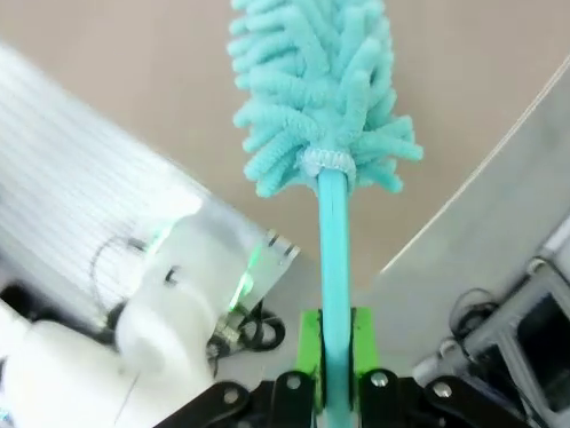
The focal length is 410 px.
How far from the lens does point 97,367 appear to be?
357 millimetres

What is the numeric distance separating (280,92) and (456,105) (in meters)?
0.334

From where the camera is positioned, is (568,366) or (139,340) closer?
(139,340)

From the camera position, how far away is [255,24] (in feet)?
0.466

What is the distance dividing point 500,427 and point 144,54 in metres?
0.455

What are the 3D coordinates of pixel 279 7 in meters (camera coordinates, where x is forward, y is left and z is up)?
(0.142, 0.003, 0.077)

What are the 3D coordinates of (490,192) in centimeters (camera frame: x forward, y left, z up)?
(131.4, -71.3, 7.4)

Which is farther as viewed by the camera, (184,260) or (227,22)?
(184,260)

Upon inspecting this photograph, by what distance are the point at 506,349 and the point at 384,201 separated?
1162 mm

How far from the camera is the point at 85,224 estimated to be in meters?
0.680

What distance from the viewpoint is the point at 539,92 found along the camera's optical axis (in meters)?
0.385

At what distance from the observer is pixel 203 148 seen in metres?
0.454

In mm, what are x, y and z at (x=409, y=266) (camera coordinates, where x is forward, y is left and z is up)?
(1464, -455, -193)

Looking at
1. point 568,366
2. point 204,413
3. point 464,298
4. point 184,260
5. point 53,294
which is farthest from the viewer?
point 464,298

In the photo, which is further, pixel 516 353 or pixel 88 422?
pixel 516 353

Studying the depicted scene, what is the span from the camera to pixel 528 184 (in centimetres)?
128.5

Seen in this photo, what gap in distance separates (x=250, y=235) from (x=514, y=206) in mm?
1113

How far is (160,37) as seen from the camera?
40.7 centimetres

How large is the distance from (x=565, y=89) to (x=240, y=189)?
126.0cm

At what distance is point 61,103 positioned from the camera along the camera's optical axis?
0.593 meters

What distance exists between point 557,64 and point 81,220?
75.5 centimetres

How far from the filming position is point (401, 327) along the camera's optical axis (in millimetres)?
1585

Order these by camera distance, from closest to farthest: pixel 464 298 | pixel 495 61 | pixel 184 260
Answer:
pixel 495 61, pixel 184 260, pixel 464 298
